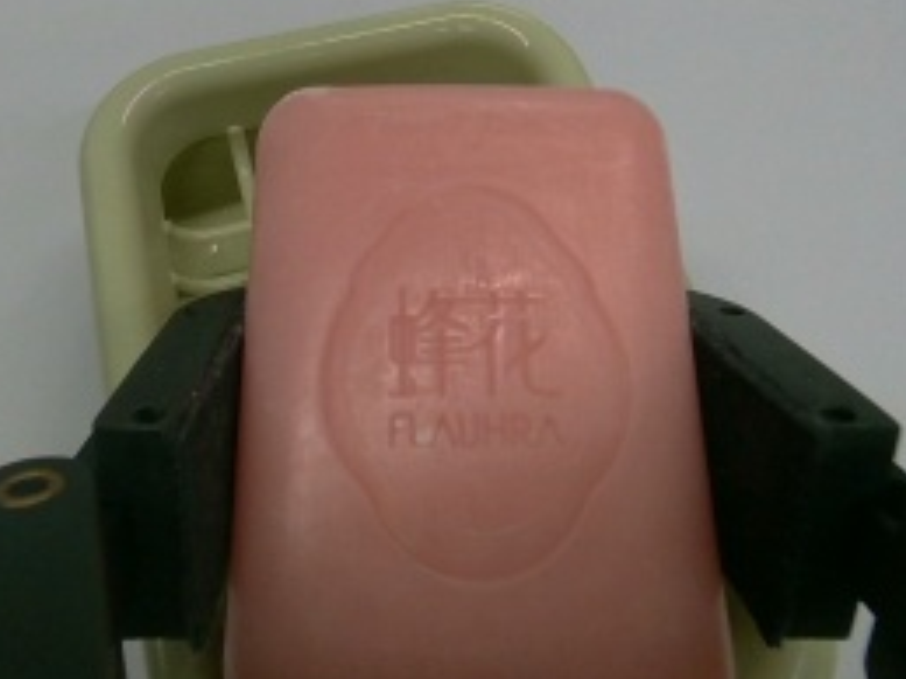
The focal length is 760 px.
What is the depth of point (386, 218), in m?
0.085
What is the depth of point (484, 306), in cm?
8.1
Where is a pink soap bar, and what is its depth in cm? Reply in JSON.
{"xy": [473, 565], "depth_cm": 7.4}
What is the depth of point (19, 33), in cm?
17.2
